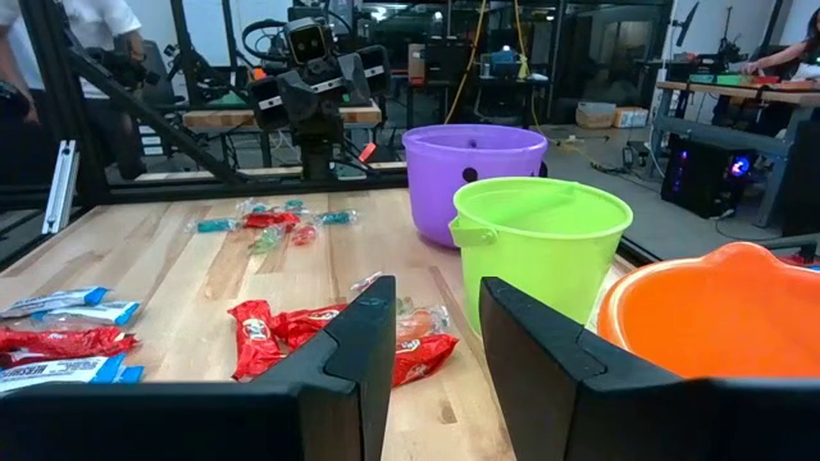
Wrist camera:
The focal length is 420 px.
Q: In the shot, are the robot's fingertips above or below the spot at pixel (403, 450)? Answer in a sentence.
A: In the shot, the robot's fingertips are above the spot at pixel (403, 450).
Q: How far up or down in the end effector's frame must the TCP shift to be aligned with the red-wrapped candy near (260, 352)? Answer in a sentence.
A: Shift 6.0 inches down.
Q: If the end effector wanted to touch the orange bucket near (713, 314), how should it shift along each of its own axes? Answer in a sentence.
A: The gripper should go 5.9 inches to the right, 2.5 inches down and 3.6 inches forward.
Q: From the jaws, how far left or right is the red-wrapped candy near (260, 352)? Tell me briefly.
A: Maybe 5.0 inches to the left.
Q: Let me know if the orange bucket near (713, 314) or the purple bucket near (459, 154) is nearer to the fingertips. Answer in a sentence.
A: The orange bucket is nearer.
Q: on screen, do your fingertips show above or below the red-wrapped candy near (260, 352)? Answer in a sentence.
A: In the picture, the fingertips are above the red-wrapped candy near (260, 352).
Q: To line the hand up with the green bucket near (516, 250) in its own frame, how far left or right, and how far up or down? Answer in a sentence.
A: To center the green bucket near (516, 250) on the tool axis, the gripper moves 2.7 inches to the right and 2.6 inches down.
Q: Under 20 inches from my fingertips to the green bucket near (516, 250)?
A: yep
